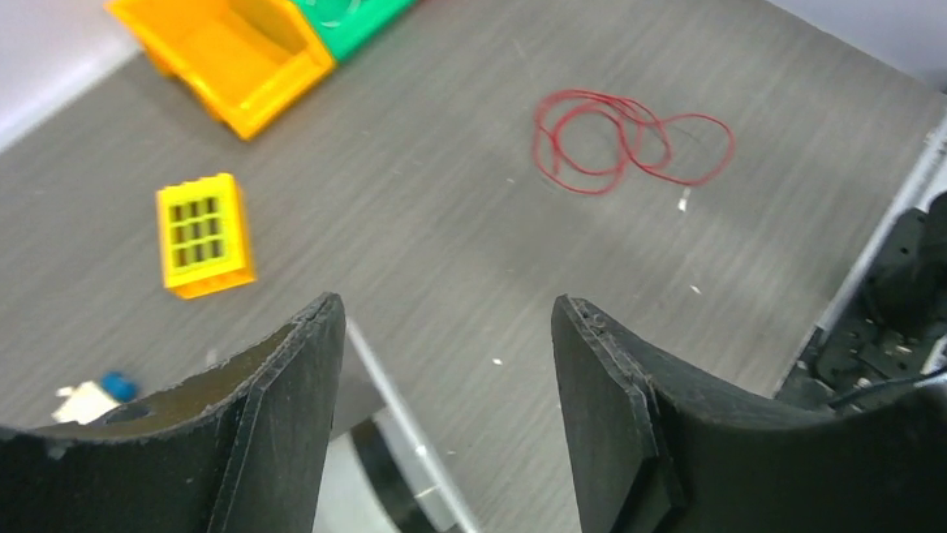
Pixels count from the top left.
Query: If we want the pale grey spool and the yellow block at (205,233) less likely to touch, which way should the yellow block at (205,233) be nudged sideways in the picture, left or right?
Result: Left.
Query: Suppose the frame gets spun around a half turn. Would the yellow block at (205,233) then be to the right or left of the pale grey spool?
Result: Right.
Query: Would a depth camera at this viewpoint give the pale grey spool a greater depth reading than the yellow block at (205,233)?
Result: No.
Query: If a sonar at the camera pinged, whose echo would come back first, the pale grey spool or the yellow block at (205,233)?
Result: The pale grey spool.
